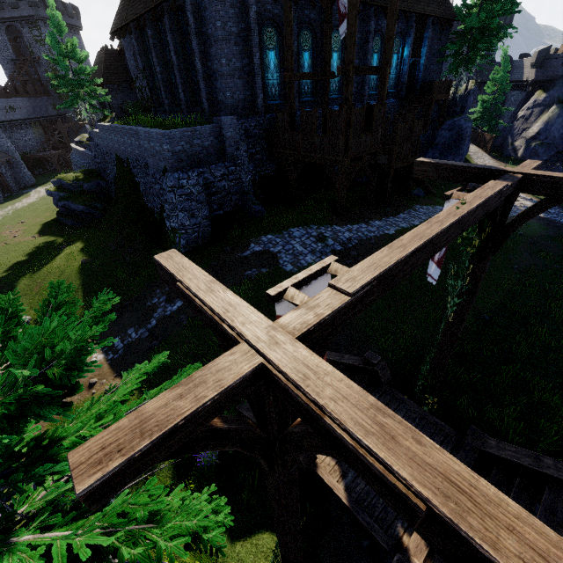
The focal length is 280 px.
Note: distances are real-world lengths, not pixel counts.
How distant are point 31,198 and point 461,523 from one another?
47.4 metres

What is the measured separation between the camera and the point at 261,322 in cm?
208

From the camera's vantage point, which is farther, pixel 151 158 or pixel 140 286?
pixel 151 158

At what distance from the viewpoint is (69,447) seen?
341 centimetres

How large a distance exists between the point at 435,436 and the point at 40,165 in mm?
61559

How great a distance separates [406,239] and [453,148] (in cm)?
3305

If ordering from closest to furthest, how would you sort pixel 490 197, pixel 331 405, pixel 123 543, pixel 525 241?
pixel 331 405, pixel 123 543, pixel 490 197, pixel 525 241

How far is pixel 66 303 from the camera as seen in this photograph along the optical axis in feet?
12.7

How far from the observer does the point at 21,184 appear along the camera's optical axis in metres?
38.6

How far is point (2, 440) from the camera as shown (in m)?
2.25

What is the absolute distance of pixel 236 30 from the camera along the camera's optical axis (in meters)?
15.1

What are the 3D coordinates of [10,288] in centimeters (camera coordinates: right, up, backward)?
(-1652, -40, -1719)

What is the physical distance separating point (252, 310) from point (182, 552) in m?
2.52

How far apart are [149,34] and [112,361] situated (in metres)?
21.2

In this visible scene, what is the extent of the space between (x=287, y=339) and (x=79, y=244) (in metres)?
23.5

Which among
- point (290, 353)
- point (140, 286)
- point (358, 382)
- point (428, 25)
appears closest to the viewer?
point (290, 353)

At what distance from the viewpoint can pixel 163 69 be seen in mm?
19891

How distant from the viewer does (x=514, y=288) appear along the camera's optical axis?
46.6 ft

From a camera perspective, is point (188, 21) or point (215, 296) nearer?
point (215, 296)

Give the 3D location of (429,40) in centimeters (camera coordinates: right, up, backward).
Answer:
(1358, 2212, -2578)

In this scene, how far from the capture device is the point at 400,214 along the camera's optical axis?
17.7m

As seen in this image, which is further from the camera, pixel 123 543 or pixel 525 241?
pixel 525 241

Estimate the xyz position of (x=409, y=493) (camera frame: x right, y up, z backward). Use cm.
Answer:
(55, -90, -120)
